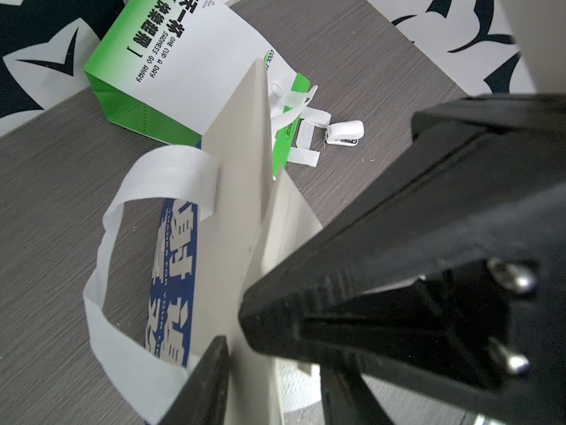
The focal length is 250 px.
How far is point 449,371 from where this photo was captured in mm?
67

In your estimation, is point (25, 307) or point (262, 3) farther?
point (262, 3)

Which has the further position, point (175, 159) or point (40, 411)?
point (40, 411)

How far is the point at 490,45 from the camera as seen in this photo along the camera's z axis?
513mm

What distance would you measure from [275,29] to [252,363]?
549mm

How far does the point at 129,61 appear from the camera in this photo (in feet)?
0.93

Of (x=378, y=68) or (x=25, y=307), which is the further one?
(x=378, y=68)

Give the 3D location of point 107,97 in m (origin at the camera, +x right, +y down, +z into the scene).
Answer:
(-0.219, -0.133, 0.300)

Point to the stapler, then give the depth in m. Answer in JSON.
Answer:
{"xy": [345, 133], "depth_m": 0.414}

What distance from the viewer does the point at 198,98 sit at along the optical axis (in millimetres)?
324

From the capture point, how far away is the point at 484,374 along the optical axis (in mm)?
65

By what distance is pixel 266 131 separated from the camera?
0.12 metres

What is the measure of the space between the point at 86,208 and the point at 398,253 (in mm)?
397

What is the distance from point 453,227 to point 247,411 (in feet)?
0.29

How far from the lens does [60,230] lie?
312 millimetres

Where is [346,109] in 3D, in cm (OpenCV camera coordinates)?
(11.5, -17.6, 46.6)

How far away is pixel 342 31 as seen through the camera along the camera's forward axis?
1.698 feet

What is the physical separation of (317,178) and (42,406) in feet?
1.42

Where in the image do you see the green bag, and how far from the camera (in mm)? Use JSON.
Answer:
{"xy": [175, 66], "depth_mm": 312}
